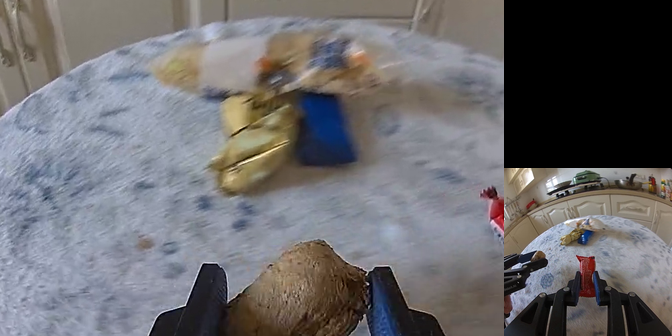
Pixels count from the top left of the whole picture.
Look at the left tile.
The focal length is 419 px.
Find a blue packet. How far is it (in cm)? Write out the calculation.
Pixel: (326, 134)
Edge pixels: (299, 128), (350, 131)
Size in pixels = sqrt((350 - 299)^2 + (131 - 128)^2) = 51 px
Physical size: about 3.0 cm
Depth = focal length * physical size / size in pixels = 419 * 3.0 / 51 = 24.6 cm
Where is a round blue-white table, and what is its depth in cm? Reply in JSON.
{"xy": [61, 240], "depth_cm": 18.1}
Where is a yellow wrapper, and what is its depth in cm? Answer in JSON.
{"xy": [256, 154], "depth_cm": 20.6}
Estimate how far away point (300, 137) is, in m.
0.236
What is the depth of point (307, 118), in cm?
24.1
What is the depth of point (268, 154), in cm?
20.6
